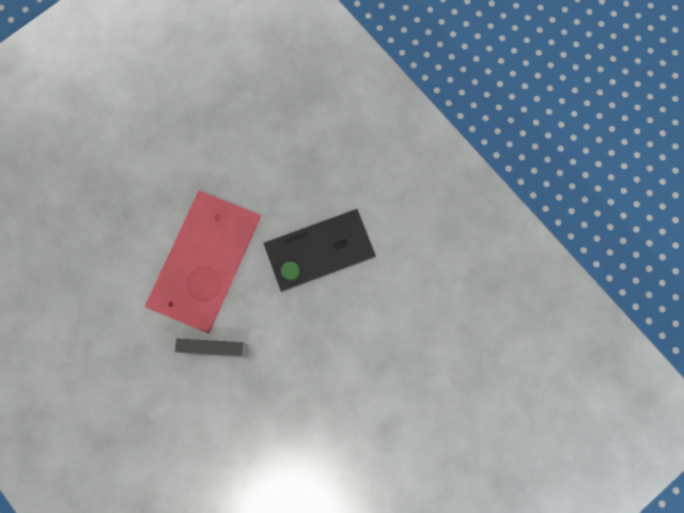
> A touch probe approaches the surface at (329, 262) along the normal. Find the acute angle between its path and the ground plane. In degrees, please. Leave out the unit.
90
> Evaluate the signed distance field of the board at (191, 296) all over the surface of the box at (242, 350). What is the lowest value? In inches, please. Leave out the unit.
0.4
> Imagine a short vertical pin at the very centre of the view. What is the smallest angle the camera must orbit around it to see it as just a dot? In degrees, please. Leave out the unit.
11
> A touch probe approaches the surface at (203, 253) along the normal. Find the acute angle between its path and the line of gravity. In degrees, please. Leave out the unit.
0
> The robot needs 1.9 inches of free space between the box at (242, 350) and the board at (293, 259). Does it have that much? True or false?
True
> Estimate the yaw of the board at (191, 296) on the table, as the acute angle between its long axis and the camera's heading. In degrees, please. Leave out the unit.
22
